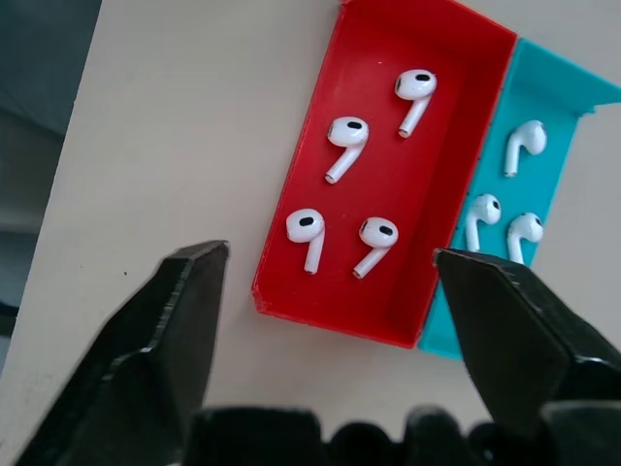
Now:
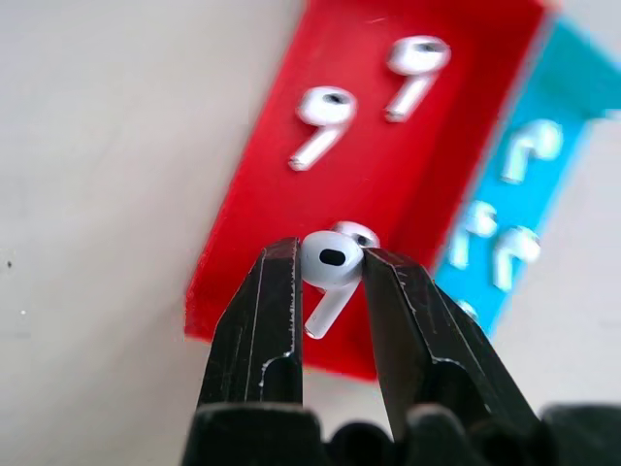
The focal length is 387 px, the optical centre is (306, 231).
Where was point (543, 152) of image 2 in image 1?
[533, 148]
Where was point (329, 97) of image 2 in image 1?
[350, 124]
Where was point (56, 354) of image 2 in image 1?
hidden
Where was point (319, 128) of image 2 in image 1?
[346, 148]
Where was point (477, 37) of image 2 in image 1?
[465, 62]
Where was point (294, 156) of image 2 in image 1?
[328, 172]
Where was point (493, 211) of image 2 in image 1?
[495, 200]
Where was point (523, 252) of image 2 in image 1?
[531, 235]
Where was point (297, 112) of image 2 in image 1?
[328, 137]
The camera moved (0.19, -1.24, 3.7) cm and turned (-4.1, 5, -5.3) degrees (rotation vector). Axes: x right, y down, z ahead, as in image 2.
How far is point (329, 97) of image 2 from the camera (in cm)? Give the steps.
Same point in image 1: (350, 124)
Lens distortion: small
With the camera's turn undone = (350, 124) rotated by (4.1, -5, 5.3) degrees = (328, 98)
Parallax in x = 328 − 329 = -1 px, too small to triangulate
Estimated depth ≈ 13.3 cm
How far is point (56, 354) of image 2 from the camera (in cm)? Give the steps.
Same point in image 1: hidden, so can't triangulate
Estimated depth ≈ 13.3 cm
